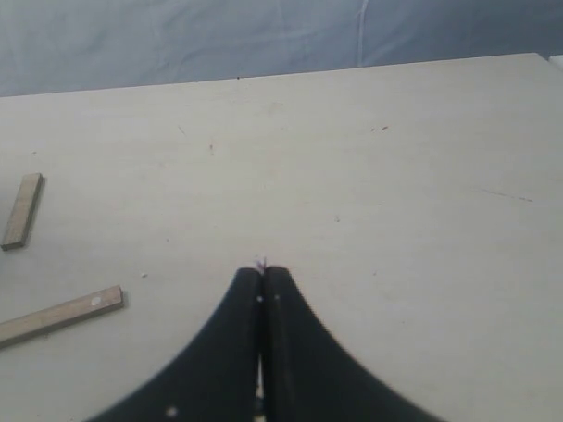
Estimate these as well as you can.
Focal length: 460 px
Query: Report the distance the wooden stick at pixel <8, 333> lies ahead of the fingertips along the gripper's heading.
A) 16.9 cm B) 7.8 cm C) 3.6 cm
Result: A
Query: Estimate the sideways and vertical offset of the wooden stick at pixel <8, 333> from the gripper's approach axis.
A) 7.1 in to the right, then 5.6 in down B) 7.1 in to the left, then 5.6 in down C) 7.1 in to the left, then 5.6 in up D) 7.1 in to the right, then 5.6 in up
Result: B
